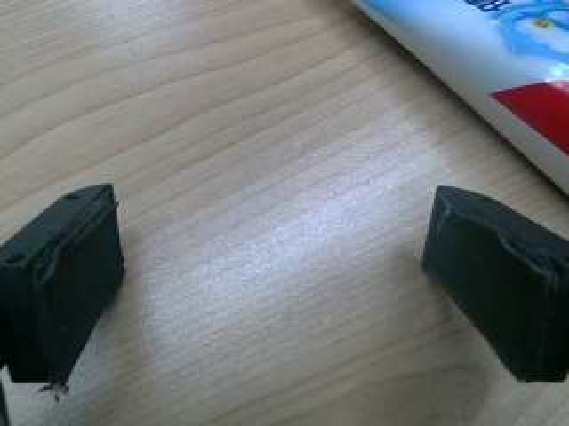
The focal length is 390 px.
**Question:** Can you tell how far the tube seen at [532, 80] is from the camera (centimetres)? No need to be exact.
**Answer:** 11 centimetres

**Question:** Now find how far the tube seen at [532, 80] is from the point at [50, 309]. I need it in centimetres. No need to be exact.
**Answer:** 13 centimetres

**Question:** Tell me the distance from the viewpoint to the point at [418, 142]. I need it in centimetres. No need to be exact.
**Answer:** 13 centimetres

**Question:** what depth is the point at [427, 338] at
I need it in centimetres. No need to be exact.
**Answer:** 10 centimetres

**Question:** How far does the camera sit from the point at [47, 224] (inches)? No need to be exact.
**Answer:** 3 inches

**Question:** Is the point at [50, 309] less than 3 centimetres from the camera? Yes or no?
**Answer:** No

